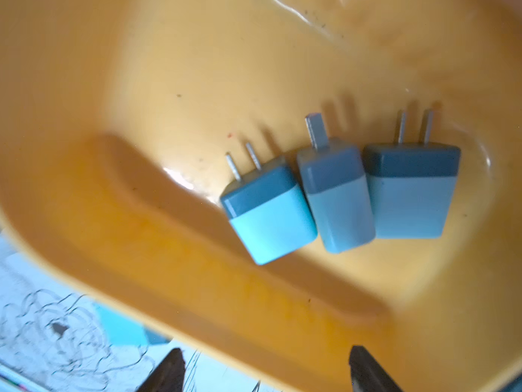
Should the end effector go left or right so it's aligned with the yellow tray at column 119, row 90? Use a full sentence. Relative to the gripper, the yellow tray is on the left.
Need the vertical delta between the gripper's pointing axis and the yellow tray in gripper coordinates. Use a full sentence. Looking through the wrist camera, the vertical separation between the gripper's forward line and the yellow tray is 85 mm up.
Find the distance between the yellow tray and the camera. Use a full sentence. The camera depth at the yellow tray is 144 mm.
